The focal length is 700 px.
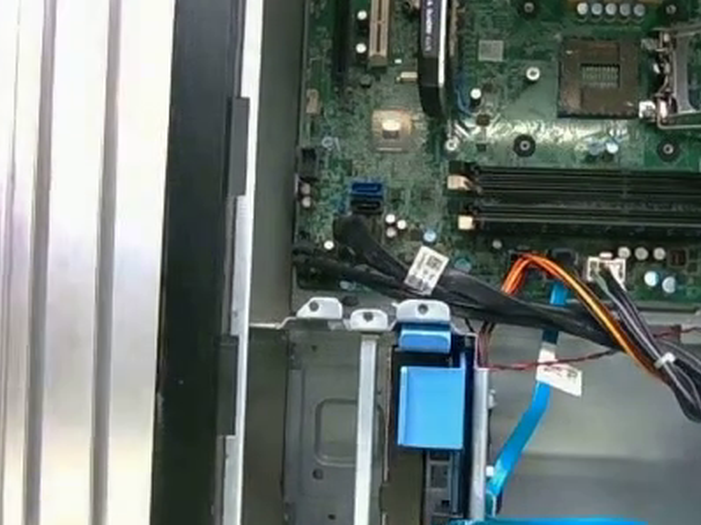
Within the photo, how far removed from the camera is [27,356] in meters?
0.420

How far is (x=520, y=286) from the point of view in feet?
1.079

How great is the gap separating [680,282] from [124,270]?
308 mm

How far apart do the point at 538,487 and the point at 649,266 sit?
13.2 cm

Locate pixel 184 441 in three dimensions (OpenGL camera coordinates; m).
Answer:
(-0.051, -0.055, -0.218)

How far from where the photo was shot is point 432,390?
0.741 feet

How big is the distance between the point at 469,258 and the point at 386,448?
15.5cm

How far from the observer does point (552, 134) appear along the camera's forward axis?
1.198ft

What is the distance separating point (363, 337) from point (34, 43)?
1.049ft

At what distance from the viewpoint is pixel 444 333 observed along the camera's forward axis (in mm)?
225

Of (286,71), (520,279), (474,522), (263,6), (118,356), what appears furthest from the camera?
(118,356)

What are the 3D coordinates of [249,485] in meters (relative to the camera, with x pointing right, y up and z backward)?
(-0.044, -0.097, -0.303)

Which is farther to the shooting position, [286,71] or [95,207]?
[95,207]

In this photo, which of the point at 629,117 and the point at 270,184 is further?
the point at 629,117

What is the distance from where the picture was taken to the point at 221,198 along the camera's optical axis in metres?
0.224

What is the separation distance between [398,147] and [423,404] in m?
0.185

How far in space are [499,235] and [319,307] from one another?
0.159 m

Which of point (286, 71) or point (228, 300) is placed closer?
point (228, 300)

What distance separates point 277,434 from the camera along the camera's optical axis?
36.3 centimetres

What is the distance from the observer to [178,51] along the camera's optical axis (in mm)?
230

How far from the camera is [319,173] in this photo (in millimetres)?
378

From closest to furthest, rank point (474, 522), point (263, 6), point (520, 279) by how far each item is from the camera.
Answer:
point (474, 522) < point (263, 6) < point (520, 279)

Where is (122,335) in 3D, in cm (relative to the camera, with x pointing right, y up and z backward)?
(-13.0, -4.3, -41.3)
